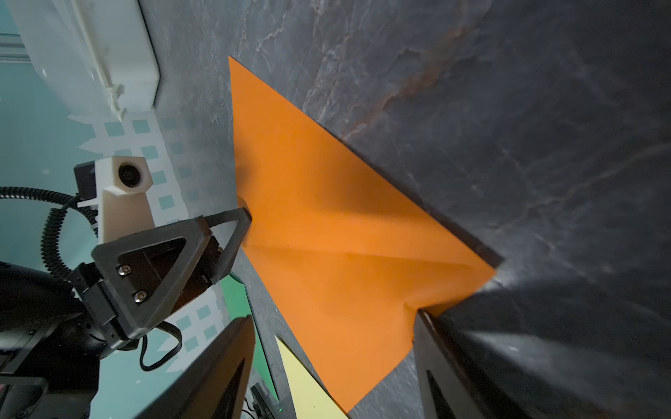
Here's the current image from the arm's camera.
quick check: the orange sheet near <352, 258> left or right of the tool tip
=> right
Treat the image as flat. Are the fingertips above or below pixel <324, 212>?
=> below
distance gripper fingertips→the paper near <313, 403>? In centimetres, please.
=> 19.7 centimetres
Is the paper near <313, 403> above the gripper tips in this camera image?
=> no
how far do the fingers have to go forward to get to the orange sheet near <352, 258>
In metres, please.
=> 0.034 metres
